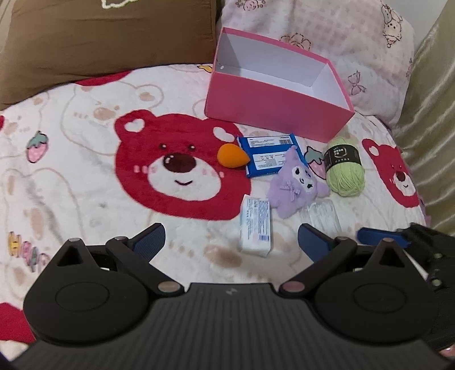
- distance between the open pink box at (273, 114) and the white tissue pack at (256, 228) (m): 0.213
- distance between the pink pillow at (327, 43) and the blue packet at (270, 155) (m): 0.369
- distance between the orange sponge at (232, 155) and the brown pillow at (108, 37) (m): 0.448
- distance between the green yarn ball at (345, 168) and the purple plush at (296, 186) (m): 0.112
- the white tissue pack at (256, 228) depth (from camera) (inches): 12.4
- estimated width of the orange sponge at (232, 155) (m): 0.049
